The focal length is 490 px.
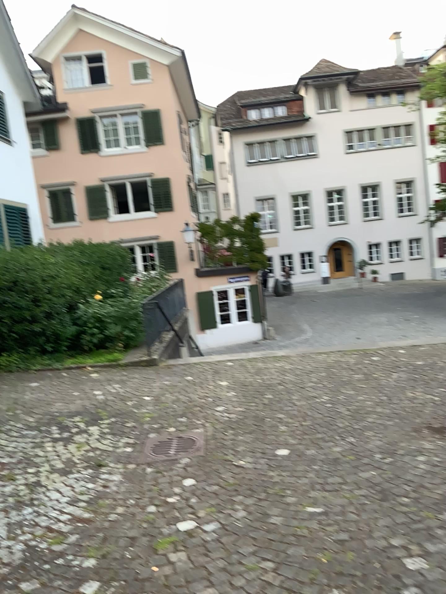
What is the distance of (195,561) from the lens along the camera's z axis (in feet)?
8.81

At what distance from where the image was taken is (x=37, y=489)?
3.80 m

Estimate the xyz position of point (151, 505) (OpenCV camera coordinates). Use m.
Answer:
(-0.50, 1.45, 3.39)

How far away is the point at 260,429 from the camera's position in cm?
468

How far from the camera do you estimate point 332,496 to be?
10.7 ft

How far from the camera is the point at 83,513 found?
337 centimetres

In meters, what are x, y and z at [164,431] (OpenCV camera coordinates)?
(-0.59, 1.36, 4.93)

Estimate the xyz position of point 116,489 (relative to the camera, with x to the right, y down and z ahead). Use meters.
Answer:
(-0.81, 1.46, 3.70)

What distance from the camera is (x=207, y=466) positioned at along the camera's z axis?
3.98 meters

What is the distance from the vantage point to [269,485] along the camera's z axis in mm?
3527

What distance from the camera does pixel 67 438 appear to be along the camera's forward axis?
4.94 meters

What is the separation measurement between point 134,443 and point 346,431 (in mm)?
1965

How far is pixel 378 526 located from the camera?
9.31ft

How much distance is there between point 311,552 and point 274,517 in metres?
0.44
